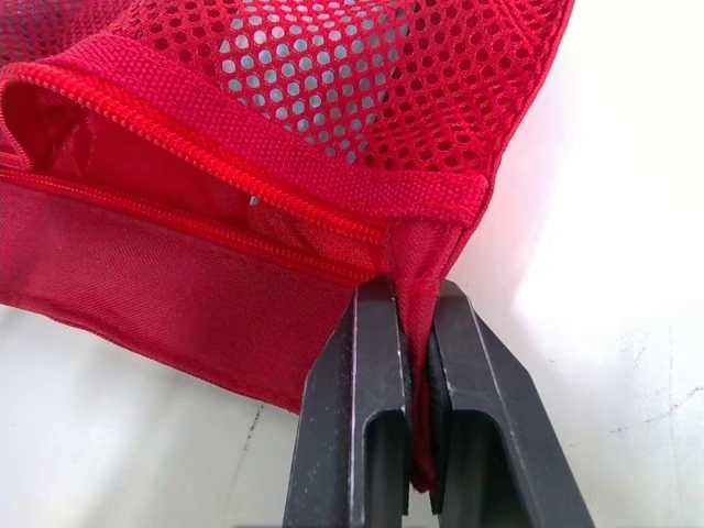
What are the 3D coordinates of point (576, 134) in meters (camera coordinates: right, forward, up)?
(0.059, 0.114, 0.035)

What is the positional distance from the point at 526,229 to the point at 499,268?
0.042 ft

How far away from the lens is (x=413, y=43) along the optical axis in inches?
4.12

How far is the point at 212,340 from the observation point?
103mm

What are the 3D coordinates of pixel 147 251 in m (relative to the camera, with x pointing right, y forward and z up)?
(-0.054, 0.112, 0.004)

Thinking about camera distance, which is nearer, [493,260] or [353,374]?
[353,374]

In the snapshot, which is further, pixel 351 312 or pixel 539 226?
pixel 539 226

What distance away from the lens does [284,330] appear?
10.1cm

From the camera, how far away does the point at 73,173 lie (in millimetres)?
118

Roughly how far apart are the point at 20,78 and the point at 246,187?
4.9cm

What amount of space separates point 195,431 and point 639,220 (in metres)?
0.118

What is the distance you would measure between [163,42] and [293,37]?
2.9 cm

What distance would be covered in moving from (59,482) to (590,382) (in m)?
0.128

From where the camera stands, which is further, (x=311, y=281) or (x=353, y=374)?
(x=311, y=281)

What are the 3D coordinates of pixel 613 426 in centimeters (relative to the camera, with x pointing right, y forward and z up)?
(5.2, 8.5, -3.2)

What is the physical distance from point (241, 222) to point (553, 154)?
0.083 metres

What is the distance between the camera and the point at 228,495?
0.096 metres

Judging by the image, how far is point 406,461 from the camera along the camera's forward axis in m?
0.060

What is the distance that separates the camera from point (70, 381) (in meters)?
0.117

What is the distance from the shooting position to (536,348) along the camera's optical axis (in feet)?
0.309

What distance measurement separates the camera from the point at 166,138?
0.085m
